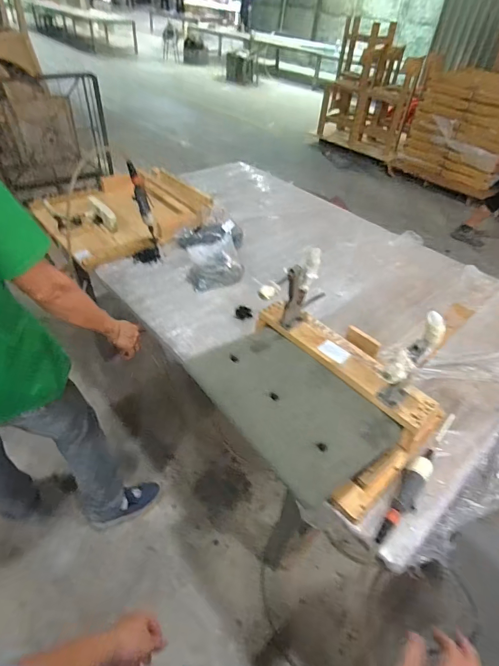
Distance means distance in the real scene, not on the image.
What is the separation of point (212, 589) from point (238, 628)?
14.2 centimetres

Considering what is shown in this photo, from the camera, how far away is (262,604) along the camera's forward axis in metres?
1.26

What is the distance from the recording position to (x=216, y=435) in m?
1.50

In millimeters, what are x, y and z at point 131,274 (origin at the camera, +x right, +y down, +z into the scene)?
(-418, -205, 1300)

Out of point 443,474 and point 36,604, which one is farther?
point 36,604

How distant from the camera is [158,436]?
4.991ft

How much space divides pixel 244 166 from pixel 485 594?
2327 mm

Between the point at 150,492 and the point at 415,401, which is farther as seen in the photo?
the point at 150,492

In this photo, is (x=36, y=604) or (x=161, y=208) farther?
(x=161, y=208)

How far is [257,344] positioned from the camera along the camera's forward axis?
3.109 feet

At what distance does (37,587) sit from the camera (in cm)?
125.6

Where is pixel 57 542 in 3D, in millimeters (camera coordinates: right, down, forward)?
(-697, 758, 1330)

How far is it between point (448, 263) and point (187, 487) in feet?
4.35

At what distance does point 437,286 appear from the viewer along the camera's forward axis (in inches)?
50.96

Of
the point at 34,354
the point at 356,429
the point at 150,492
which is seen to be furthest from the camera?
the point at 150,492

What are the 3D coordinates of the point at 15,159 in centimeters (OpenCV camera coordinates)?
(-141.8, -104.8, 222.5)

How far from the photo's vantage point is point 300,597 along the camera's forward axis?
1259 mm

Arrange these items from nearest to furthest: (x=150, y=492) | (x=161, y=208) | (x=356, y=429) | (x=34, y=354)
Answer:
(x=356, y=429) → (x=34, y=354) → (x=150, y=492) → (x=161, y=208)

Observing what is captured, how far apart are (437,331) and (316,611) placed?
1.09m

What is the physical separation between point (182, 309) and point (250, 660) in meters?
1.15

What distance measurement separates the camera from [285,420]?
0.78 meters

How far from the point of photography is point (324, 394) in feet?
2.73

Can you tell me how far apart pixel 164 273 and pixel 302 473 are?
0.89 m
